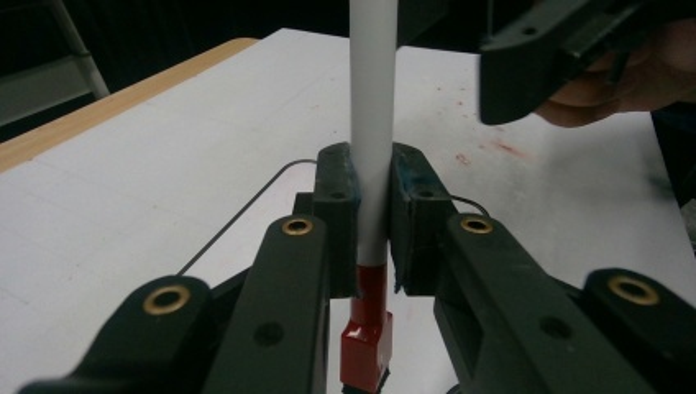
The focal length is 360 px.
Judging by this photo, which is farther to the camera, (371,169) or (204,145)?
(204,145)

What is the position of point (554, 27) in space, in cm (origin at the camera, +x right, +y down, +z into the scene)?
(5.2, -4.3, 8.9)

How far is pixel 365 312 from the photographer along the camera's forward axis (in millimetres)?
99

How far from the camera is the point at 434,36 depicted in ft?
1.66

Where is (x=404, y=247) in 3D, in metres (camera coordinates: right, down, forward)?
(0.013, 0.012, 0.082)

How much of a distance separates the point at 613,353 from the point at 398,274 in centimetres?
4.9

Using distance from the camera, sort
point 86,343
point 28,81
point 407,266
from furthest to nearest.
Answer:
point 28,81 → point 86,343 → point 407,266

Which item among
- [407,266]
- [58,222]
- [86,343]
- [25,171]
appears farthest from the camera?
[25,171]

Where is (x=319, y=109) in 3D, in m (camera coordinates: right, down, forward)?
(-0.028, -0.091, 0.370)

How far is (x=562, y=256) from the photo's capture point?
0.22 meters

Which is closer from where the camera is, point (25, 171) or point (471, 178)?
point (471, 178)

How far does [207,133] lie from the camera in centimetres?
33.9

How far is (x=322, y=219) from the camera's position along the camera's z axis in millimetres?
78

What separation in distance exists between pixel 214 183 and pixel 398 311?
0.578 feet

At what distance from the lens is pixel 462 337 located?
7.1cm

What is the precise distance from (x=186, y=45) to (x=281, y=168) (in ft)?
4.00

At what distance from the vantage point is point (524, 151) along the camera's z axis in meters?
0.30

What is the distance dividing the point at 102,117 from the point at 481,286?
0.46 metres

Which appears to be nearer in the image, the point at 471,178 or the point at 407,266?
the point at 407,266

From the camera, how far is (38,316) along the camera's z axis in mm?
194

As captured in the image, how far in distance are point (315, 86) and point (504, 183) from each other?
24.1cm

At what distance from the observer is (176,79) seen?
46.7cm

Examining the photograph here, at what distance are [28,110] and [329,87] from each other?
1.44 m
